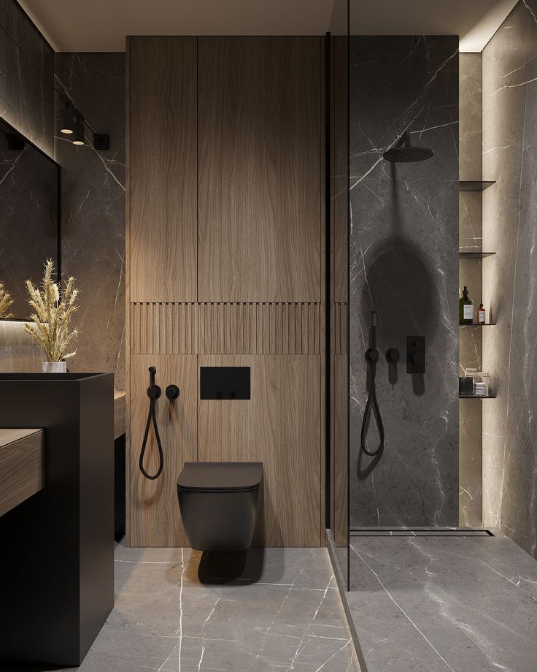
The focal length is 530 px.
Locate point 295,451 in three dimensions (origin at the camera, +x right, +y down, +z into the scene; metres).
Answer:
(0.13, 0.56, 2.58)

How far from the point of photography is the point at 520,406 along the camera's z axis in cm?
248

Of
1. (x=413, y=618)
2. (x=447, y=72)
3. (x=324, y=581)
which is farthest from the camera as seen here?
(x=447, y=72)

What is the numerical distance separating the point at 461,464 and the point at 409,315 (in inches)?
32.0

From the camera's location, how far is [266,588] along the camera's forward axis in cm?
217

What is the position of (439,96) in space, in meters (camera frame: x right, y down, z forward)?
(0.88, -1.23, 2.75)

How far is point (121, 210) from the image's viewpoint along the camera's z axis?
2.90 metres

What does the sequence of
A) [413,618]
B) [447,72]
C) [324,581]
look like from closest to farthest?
1. [413,618]
2. [324,581]
3. [447,72]

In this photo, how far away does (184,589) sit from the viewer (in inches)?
85.2

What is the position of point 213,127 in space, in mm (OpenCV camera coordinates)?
(-266, -1005, 2578)

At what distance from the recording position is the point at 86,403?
5.61ft

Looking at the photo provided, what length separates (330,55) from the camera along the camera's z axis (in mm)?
2545

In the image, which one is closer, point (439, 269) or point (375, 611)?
point (375, 611)

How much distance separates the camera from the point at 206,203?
258 cm

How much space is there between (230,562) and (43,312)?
1.40 m

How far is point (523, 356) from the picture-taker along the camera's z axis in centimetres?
246

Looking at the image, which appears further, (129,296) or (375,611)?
(129,296)

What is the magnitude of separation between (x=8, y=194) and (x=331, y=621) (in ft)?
7.05

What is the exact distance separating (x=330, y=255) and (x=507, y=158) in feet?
3.17

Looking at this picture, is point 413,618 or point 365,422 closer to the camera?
point 413,618

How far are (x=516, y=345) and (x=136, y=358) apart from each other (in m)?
1.81

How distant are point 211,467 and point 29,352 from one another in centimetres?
102

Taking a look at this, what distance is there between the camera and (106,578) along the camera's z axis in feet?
6.33
